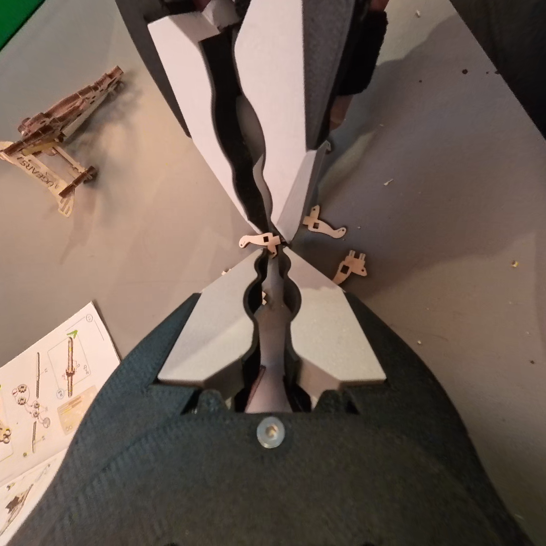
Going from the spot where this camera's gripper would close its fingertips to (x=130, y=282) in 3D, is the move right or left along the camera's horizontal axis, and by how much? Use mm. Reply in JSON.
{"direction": "left", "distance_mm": 110}

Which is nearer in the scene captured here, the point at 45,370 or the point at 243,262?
the point at 243,262

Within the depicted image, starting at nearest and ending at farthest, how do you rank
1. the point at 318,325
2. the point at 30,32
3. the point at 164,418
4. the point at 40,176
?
1. the point at 164,418
2. the point at 318,325
3. the point at 40,176
4. the point at 30,32

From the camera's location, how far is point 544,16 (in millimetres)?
127

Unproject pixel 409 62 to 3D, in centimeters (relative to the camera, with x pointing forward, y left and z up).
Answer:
(14.1, -8.4, 13.0)

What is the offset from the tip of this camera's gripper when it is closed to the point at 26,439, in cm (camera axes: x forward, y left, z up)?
(3.3, 20.0, -15.0)

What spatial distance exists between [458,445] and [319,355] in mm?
35

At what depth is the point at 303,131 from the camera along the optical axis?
0.079 m

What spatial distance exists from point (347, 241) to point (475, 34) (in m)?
0.140

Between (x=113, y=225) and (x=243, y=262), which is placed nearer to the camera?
(x=243, y=262)

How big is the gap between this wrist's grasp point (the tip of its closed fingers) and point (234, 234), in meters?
0.031

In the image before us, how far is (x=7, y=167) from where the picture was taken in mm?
209

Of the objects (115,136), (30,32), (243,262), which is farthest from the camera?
(30,32)

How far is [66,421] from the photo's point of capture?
0.179 metres

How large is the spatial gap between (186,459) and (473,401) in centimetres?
15.6

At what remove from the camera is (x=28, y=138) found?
15.3cm

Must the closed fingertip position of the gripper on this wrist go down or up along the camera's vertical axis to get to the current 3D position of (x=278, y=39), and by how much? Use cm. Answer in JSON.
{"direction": "up", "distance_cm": 5.1}

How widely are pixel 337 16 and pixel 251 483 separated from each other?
0.104 m

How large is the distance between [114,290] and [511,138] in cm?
27.8

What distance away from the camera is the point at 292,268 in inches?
4.33

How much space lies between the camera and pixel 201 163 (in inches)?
6.65

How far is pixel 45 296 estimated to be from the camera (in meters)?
0.194

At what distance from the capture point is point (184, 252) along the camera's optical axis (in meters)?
0.169

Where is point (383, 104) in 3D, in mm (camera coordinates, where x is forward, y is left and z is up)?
(144, -69, 106)

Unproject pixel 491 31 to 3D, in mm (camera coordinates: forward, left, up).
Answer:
(133, -127, 140)

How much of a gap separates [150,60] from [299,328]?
0.124 metres

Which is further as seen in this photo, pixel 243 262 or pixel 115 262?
pixel 115 262
